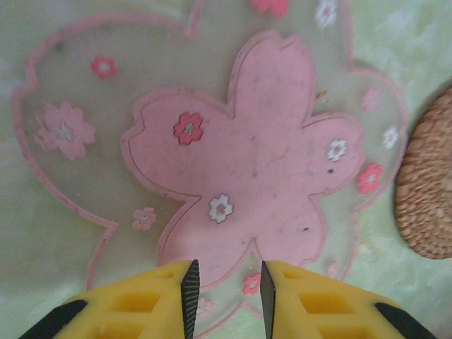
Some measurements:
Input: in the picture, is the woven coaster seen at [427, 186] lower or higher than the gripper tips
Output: Higher.
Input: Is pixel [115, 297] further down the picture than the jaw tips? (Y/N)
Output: Y.
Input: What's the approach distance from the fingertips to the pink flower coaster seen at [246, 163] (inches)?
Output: 1.0
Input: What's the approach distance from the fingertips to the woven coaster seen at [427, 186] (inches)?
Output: 2.2
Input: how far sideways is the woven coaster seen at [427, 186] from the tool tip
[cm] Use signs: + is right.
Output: 10.5
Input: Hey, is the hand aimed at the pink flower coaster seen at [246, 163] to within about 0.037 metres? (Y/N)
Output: Y.
